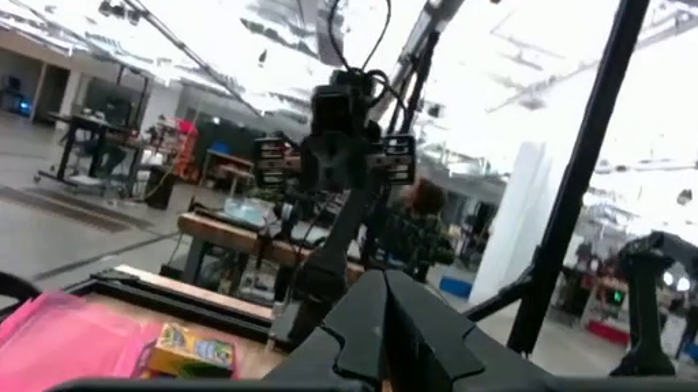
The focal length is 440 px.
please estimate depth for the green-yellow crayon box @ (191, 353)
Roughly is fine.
~53 cm
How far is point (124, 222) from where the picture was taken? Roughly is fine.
~475 cm
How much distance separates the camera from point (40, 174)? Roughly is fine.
~535 cm
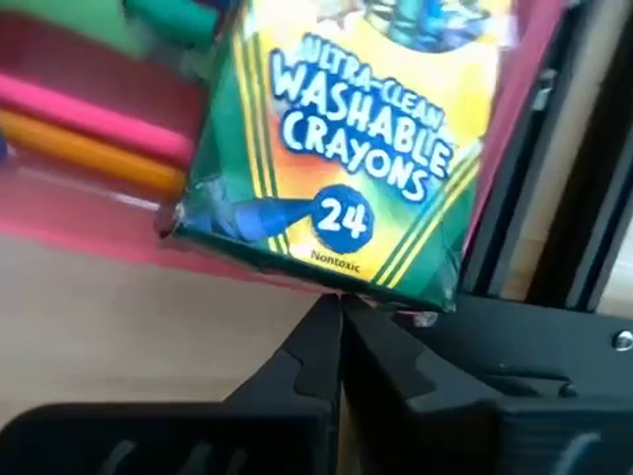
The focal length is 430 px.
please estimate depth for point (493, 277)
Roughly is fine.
~17 cm
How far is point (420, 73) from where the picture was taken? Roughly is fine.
~10 cm
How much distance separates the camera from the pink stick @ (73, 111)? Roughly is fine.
~12 cm
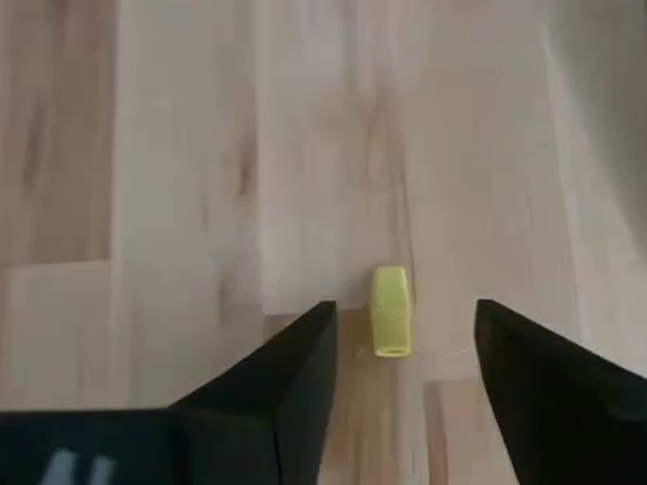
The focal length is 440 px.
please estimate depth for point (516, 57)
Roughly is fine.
~13 cm
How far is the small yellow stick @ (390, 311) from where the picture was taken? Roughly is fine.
~12 cm
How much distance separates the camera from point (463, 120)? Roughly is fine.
~12 cm
